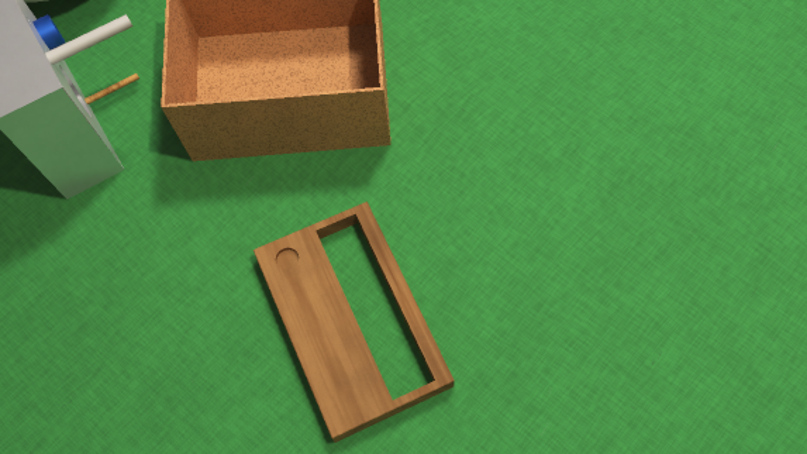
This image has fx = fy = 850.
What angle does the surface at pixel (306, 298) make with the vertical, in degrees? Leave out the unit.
90
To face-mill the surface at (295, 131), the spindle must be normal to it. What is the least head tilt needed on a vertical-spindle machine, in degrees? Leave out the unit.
90
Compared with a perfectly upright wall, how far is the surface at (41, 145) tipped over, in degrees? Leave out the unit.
0
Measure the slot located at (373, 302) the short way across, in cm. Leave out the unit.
3
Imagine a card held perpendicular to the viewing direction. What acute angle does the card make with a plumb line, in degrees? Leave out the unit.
66
